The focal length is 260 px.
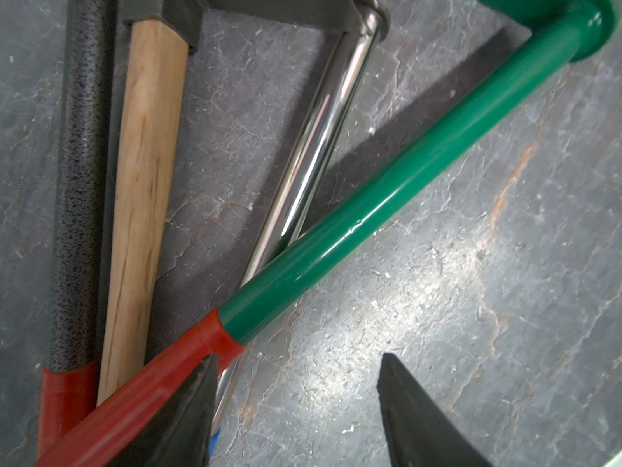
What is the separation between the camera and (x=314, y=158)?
0.472ft

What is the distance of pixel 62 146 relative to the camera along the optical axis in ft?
0.449

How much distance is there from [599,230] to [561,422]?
0.111 meters

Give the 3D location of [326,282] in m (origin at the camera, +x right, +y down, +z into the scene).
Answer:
(0.009, 0.029, 0.166)

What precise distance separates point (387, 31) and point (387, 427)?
0.174 m

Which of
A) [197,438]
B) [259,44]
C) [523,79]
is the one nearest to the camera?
[197,438]

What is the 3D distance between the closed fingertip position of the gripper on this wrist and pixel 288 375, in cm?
8.0

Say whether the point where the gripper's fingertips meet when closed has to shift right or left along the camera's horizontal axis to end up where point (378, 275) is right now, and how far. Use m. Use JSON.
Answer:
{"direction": "right", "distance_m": 0.047}

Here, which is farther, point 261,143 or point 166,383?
point 261,143

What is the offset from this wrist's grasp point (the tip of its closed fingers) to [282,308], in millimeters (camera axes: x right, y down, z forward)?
(-8, -16, 27)

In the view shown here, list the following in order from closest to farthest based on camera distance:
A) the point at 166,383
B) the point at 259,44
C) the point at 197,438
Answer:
1. the point at 197,438
2. the point at 166,383
3. the point at 259,44

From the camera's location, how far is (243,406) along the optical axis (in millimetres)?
167

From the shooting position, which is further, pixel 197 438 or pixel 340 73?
pixel 340 73

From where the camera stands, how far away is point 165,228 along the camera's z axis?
16.3cm

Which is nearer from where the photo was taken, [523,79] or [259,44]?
[523,79]

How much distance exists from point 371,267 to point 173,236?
128mm

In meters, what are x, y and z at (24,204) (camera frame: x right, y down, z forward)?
(-0.191, -0.018, 0.161)

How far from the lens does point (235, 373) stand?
15.8cm

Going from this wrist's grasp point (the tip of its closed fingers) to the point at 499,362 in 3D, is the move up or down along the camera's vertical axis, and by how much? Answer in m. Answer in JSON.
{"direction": "down", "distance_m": 0.026}

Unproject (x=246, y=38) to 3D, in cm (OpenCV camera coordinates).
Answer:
(-4.1, -11.6, 16.1)

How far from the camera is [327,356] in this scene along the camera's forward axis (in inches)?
6.59

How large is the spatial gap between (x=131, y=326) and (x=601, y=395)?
0.281 m

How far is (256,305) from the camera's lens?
0.392 feet

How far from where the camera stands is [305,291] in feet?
0.411

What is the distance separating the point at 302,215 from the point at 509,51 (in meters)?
0.158

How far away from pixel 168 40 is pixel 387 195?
138 mm

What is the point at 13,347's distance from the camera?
0.539ft
